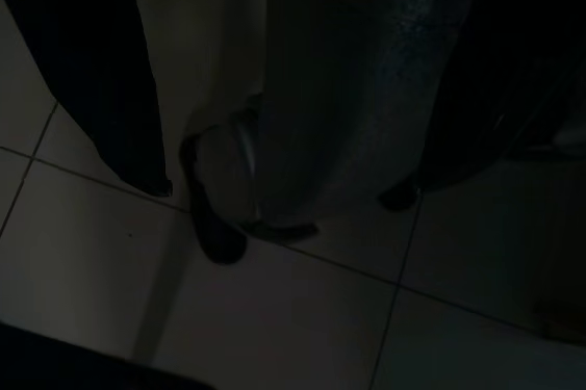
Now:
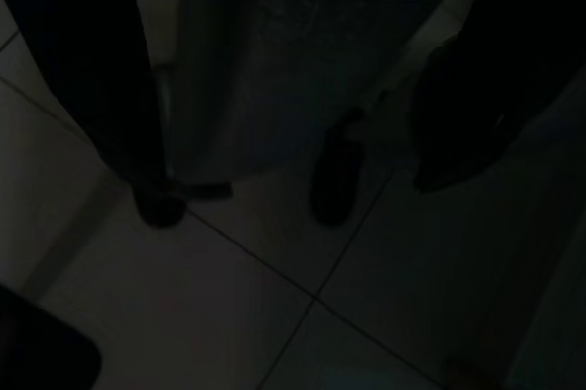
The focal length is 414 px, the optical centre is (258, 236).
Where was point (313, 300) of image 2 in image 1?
[398, 286]
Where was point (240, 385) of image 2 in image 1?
[352, 385]
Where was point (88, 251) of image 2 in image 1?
[178, 302]
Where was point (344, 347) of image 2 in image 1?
[438, 323]
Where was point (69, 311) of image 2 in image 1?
[177, 362]
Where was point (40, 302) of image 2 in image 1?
[149, 362]
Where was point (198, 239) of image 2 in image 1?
[275, 261]
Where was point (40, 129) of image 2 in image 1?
[100, 201]
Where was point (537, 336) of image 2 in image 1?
out of view
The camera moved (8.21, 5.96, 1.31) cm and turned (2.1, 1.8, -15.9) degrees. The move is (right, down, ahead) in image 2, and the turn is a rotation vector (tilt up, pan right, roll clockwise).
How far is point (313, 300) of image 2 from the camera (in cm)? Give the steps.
In image 1: (398, 286)
Lens distortion: small
Without the rotation = (398, 286) rotated by (-2.1, -1.8, 15.9) degrees = (364, 335)
Disparity in x = 364 - 313 = 51 px
Pixels from centre = 364 - 258 = 106 px
Depth = (focal length * move right - pixels from centre * move ahead) / disparity = (414 * 8.21 - 106 * 1.31) / 51 = (3398.94 - 138.86) / 51 = 3260.08 / 51 = 63.9 cm
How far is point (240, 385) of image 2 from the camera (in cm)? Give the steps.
In image 1: (352, 385)
Lens distortion: small
Without the rotation = (352, 385) rotated by (-2.1, -1.8, 15.9) degrees = (293, 420)
Disparity in x = 293 - 240 = 53 px
Pixels from centre = 293 - 258 = 35 px
Depth = (focal length * move right - pixels from centre * move ahead) / disparity = (414 * 8.21 - 35 * 1.31) / 53 = (3398.94 - 45.85) / 53 = 3353.09 / 53 = 63.3 cm
